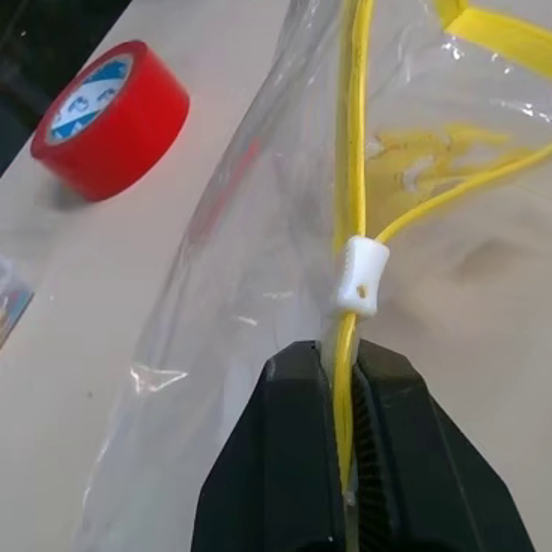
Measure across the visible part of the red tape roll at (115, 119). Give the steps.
Real span ~ 10.0 cm
Edge pixels: (60, 175), (166, 69)
Apparent span = sqrt((166 - 60)**2 + (175 - 69)**2) = 150 px
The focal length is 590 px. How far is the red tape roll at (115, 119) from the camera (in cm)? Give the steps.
Depth = focal length * real span / apparent span = 590 * 10.0 / 150 = 39.3 cm
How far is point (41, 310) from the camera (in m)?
0.374
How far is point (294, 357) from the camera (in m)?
0.085
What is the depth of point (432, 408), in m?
0.074
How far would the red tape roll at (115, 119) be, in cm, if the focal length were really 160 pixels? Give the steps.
Depth = focal length * real span / apparent span = 160 * 10.0 / 150 = 10.7 cm
